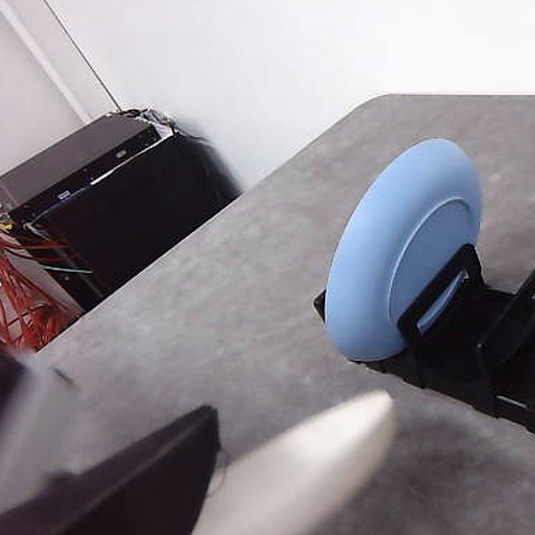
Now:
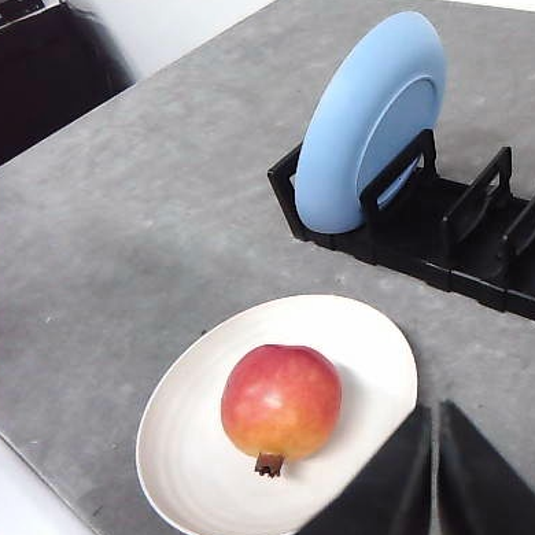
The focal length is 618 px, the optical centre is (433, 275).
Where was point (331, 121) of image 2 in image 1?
[351, 261]
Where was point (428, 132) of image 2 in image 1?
[469, 247]
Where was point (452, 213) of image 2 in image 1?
[488, 337]
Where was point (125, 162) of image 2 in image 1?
[206, 289]
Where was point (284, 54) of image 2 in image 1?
[351, 167]
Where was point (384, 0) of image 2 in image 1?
[446, 102]
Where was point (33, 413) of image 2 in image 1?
out of view
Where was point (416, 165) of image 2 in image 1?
[462, 278]
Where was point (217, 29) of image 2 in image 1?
[304, 143]
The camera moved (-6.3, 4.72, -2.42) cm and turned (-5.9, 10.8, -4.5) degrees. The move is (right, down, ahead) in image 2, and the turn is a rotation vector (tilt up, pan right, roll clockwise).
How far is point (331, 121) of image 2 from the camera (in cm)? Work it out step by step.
In image 1: (351, 261)
Lens distortion: small
Without the rotation = (351, 261) rotated by (5.9, -10.8, 4.5) degrees = (231, 183)
Shift in x = 231 − 331 = -100 px
Pixels from centre = 231 − 433 = -202 px
Depth = (focal length × move right − pixels from centre × move ahead) / shift = (618 × (-6.3) − (-202) × (-2.42)) / (-100) = (-3893.4 − 488.84) / (-100) = -4382.24 / (-100) = 43.8 cm
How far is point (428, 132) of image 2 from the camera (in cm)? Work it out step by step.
In image 1: (469, 247)
Lens distortion: small
Without the rotation = (469, 247) rotated by (5.9, -10.8, 4.5) degrees = (356, 181)
Shift in x = 356 − 428 = -72 px
Pixels from centre = 356 − 433 = -77 px
Depth = (focal length × move right − pixels from centre × move ahead) / shift = (618 × (-6.3) − (-77) × (-2.42)) / (-72) = (-3893.4 − 186.34) / (-72) = -4079.74 / (-72) = 56.7 cm
